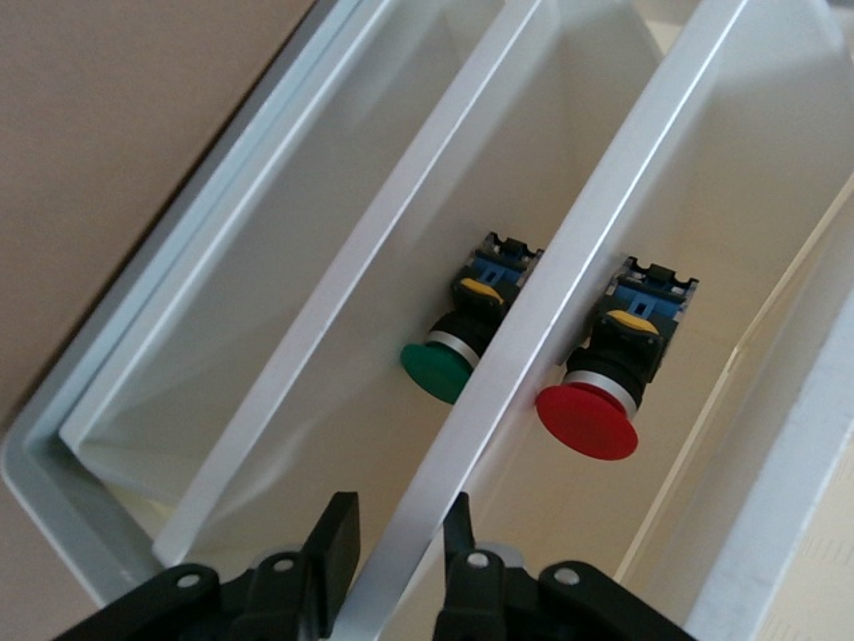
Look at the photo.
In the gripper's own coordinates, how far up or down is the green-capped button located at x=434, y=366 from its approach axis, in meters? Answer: It's 0.040 meters up in the gripper's frame.
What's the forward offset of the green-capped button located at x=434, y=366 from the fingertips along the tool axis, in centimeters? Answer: Looks like 6.0 centimeters.
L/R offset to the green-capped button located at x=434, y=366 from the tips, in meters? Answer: 0.012 meters right, approximately.
